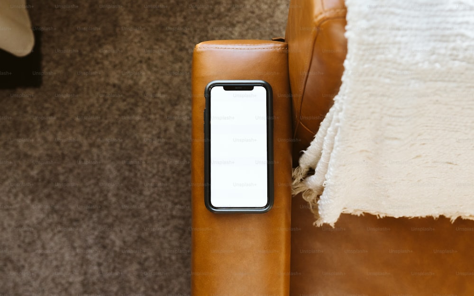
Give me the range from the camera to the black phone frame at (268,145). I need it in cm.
approximately 55.9 cm
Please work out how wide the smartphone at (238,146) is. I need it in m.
approximately 0.081 m
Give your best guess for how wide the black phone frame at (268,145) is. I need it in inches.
approximately 3.2 in
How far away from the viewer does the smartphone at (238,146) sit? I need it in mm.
approximately 561 mm
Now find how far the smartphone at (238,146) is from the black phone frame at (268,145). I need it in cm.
approximately 3.5 cm
